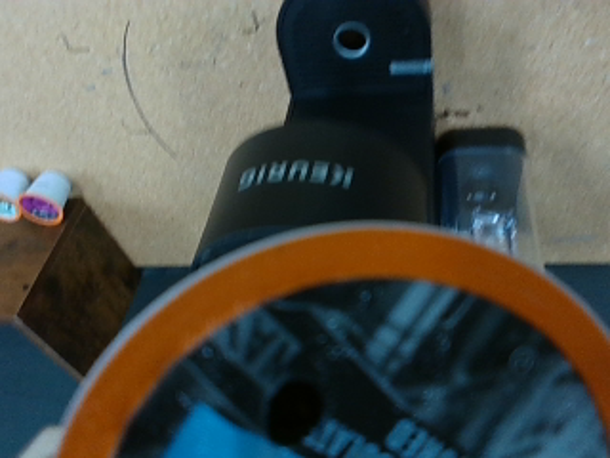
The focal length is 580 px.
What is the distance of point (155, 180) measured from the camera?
0.655 metres

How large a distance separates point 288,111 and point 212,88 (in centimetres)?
9.4

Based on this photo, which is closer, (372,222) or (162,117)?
(372,222)

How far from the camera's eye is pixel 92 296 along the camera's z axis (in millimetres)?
707

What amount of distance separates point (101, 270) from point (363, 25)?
0.463 metres

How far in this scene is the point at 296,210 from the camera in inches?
10.30

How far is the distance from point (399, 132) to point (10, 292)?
44.0 centimetres

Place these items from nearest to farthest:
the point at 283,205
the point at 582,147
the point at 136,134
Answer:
the point at 283,205 < the point at 582,147 < the point at 136,134

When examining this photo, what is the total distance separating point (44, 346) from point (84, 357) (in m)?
0.064

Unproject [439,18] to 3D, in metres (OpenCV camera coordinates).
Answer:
(0.097, -0.163, 0.456)

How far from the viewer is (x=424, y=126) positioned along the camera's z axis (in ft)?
1.465

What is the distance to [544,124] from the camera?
52.1 cm

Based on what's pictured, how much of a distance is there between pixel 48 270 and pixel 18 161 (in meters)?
0.132

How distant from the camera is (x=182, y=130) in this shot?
58.9cm

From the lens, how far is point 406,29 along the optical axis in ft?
1.427

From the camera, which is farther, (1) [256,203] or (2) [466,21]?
(2) [466,21]

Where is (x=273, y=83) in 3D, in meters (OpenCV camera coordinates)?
(-0.037, -0.131, 0.527)

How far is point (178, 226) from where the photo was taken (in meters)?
0.714

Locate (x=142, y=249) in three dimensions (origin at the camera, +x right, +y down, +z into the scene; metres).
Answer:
(-0.226, 0.027, 0.763)

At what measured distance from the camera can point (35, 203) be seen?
0.648m

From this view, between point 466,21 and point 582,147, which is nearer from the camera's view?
point 466,21

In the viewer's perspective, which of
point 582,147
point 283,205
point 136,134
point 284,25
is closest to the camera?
point 283,205

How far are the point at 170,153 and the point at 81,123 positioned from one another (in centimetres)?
9.3
